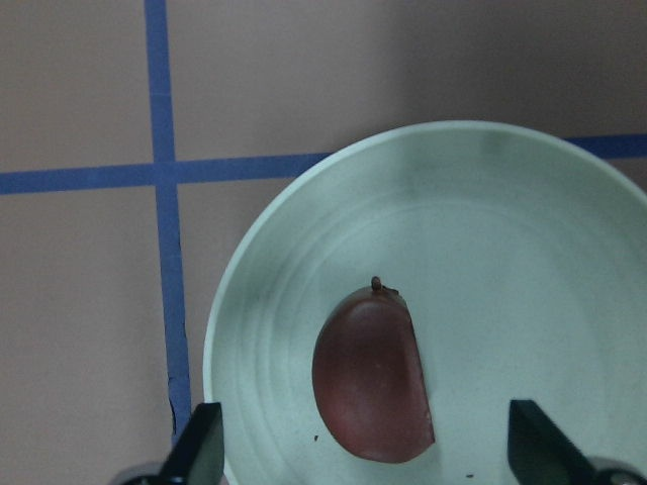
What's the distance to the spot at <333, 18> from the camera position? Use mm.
201
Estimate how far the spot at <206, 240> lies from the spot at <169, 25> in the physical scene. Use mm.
95
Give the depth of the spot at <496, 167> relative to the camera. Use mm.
187
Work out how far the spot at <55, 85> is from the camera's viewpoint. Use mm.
208
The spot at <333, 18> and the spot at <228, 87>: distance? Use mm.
54
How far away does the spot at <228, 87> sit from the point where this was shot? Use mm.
204
